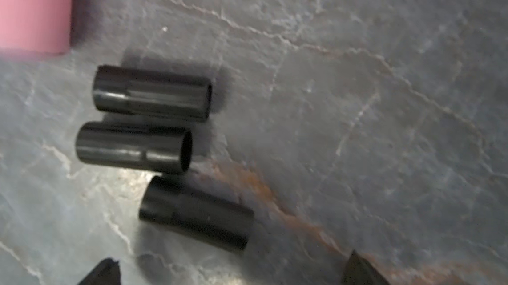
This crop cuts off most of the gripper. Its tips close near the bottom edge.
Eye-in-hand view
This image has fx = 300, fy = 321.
What lateral correction lines the TCP up with the short black plastic pen cap near (196, 213)? -> Left: 11 millimetres.
Given the wrist camera frame, should the end effector be moved up or down to point directly at the short black plastic pen cap near (196, 213)? -> Up.
